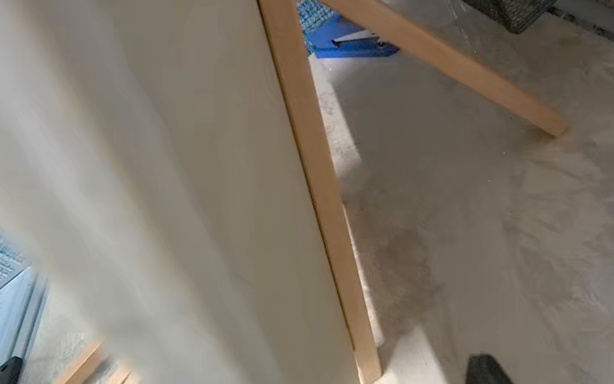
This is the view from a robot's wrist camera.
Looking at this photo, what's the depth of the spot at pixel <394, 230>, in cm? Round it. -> approximately 35 centimetres
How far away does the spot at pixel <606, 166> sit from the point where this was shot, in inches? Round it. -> approximately 10 inches
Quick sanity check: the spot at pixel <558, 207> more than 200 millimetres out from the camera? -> yep
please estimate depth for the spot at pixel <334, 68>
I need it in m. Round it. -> approximately 0.56 metres
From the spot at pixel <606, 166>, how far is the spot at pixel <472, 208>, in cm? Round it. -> approximately 10 centimetres
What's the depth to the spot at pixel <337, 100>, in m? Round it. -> approximately 0.51 metres
